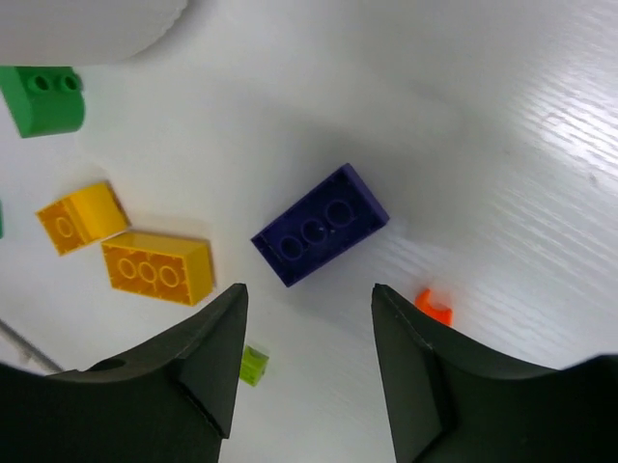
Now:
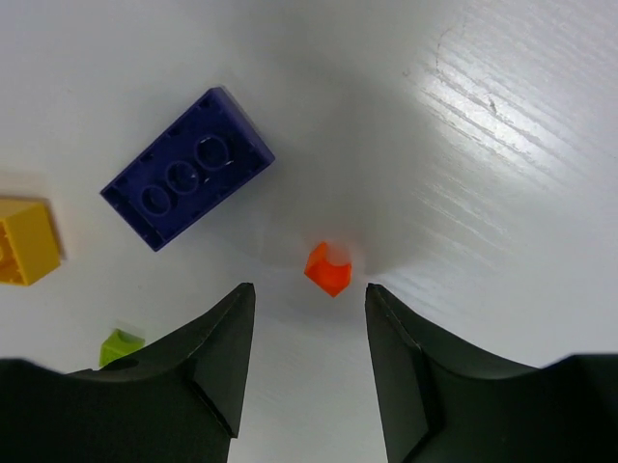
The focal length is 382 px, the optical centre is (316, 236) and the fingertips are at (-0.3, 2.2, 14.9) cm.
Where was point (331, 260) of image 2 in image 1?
[434, 305]
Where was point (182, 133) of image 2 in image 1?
[317, 198]
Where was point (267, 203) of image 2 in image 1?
[381, 254]
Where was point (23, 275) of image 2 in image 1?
[190, 298]
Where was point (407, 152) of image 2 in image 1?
[509, 217]
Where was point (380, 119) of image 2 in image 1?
[484, 188]
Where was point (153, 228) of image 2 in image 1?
[287, 268]
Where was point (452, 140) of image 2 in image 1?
[552, 207]
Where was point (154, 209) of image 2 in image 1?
[290, 254]
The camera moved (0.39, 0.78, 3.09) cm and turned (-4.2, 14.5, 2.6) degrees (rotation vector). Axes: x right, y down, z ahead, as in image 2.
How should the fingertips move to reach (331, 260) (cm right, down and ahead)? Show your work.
Match in image 1: (434, 305)
Lens distortion: small, but there's too little parallax to triangulate reliably
Depth ≈ 15.8 cm
Right of the camera = (x − centre x) × depth ÷ focal length = (331 − 316) × 15.8 ÷ 382 = 0.6 cm
Down from the camera = (y − centre y) × depth ÷ focal length = (260 − 236) × 15.8 ÷ 382 = 1.0 cm
Offset = (right, down, depth) − fingertips = (0.6, 1.0, 15.8) − (-0.3, 2.2, 14.9) = (0.9, -1.2, 0.9) cm
Between the fingers? maybe
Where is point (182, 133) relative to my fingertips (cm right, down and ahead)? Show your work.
Match in image 1: (317, 198)
Lens distortion: small
Corrected for the turn = (317, 198) rotated by (4.2, -14.5, -2.6) degrees = (215, 170)
Shift in y = 170 − 133 = 37 px
Pixels from centre = 170 − 236 = -66 px
Depth = (focal length × move down − pixels from centre × move ahead) ÷ shift = (382 × 0.78 − (-66) × 3.09) ÷ 37 = (297.96 − (-203.94)) ÷ 37 = 501.9 ÷ 37 = 13.6 cm
Right of the camera = (x − centre x) × depth ÷ focal length = (182 − 316) × 13.6 ÷ 382 = -4.8 cm
Down from the camera = (y − centre y) × depth ÷ focal length = (133 − 236) × 13.6 ÷ 382 = -3.7 cm
Offset = (right, down, depth) − fingertips = (-4.8, -3.7, 13.6) − (-0.3, 2.2, 14.9) = (-4.5, -5.9, -1.3) cm
Between the fingers? no
